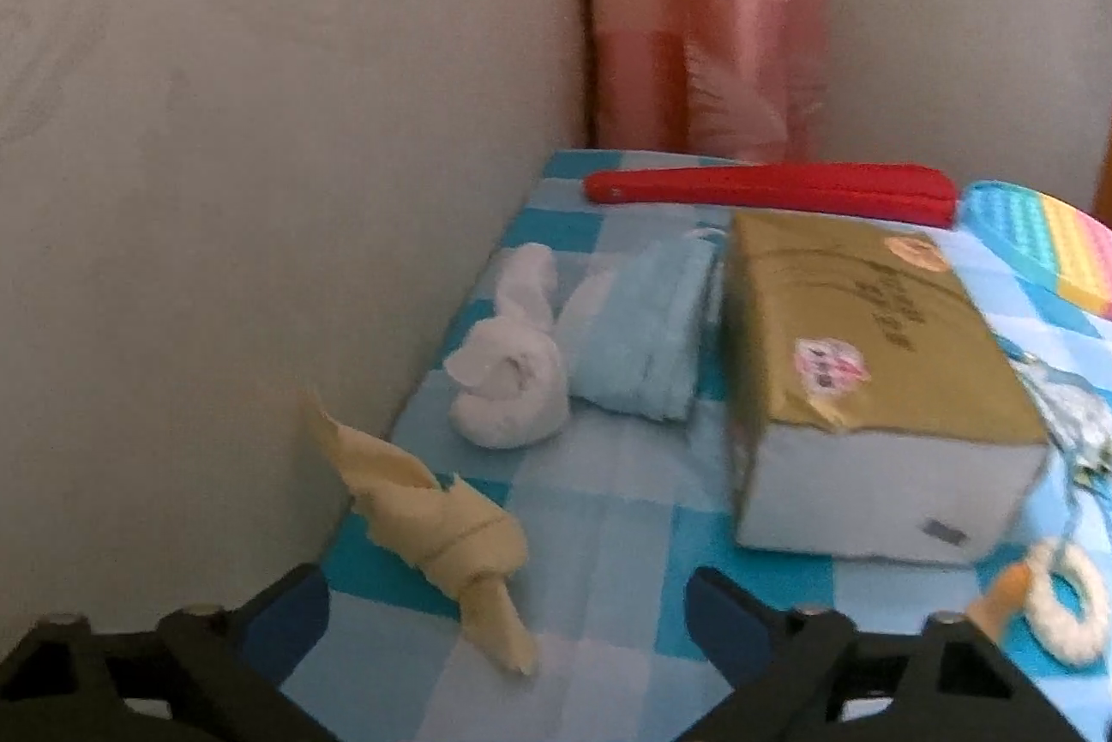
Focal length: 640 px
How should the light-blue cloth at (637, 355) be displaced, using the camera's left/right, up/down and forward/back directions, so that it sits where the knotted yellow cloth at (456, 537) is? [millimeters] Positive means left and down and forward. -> 63, 57, -57
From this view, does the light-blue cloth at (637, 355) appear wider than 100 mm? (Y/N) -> N
